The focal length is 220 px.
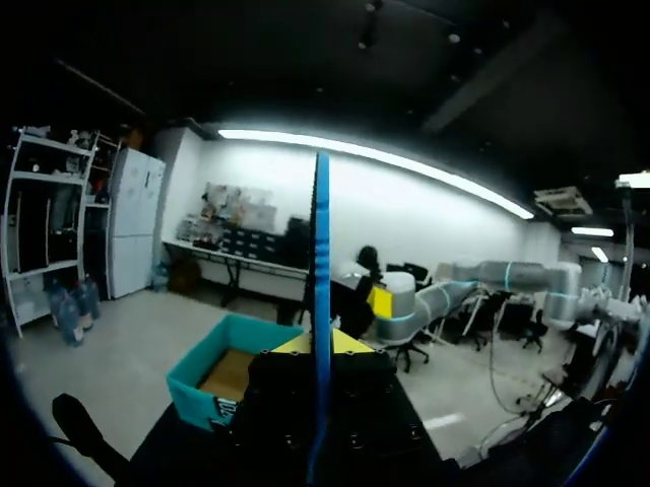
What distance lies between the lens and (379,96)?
235.4 cm

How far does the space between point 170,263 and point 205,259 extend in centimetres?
63.7

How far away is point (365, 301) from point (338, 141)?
9.080ft

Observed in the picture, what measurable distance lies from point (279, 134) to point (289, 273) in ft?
6.680

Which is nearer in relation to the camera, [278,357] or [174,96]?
[278,357]

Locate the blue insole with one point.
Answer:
(320, 253)

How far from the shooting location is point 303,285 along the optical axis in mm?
3225

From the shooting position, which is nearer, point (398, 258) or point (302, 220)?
point (302, 220)

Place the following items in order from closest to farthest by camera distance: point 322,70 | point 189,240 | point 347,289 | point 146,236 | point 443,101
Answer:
point 347,289, point 443,101, point 322,70, point 146,236, point 189,240

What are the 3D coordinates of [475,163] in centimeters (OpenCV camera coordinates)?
(253.7, -146.4, 279.6)

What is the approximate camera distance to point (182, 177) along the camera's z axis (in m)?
2.704

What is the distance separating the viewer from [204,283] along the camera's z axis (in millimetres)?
3218

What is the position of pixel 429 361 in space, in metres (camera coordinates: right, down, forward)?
(1.215, 1.335, 2.092)

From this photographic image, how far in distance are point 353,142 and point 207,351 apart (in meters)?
2.851

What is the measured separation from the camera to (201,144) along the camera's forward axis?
297.4 cm

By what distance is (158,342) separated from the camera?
144.2cm

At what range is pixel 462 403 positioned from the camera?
1287 mm

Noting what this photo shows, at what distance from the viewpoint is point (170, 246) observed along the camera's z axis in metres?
2.745
